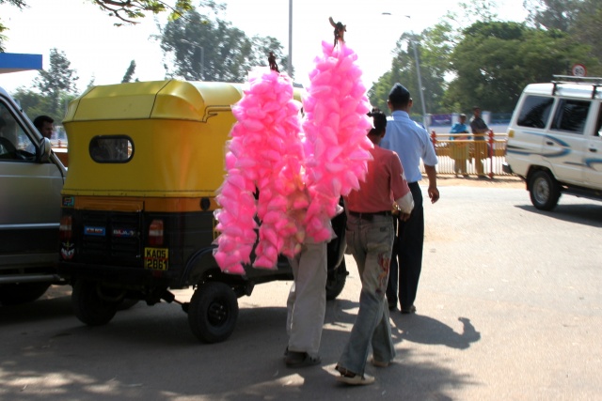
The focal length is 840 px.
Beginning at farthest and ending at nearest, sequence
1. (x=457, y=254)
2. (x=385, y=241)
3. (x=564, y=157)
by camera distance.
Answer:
1. (x=564, y=157)
2. (x=457, y=254)
3. (x=385, y=241)

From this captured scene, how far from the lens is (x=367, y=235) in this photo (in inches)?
235

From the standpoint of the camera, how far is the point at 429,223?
46.7 feet

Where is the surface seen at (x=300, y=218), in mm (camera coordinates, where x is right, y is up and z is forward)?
(-3, -125, 5840)

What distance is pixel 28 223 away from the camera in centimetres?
848

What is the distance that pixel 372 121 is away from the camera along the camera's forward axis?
6.02 meters

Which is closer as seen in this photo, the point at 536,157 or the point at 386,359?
the point at 386,359

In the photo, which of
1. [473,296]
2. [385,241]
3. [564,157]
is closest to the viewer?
[385,241]

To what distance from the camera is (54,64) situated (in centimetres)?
6378

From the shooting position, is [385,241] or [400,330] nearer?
[385,241]

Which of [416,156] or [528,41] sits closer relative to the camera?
[416,156]

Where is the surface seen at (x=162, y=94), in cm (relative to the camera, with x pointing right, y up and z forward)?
(-117, 89, 702)

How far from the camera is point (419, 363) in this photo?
6.38 meters

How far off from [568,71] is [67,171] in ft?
196

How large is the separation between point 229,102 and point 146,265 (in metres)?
1.59

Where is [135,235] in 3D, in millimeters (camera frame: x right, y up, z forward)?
(-1406, -296, 7113)

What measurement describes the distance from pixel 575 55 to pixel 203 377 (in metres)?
63.7

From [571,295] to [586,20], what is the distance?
6536 cm

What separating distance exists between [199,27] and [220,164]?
208ft

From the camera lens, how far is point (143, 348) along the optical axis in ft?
23.2

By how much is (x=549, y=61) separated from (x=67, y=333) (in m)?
61.8

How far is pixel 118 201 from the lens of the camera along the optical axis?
7.24 meters

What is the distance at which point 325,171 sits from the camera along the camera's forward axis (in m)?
5.56
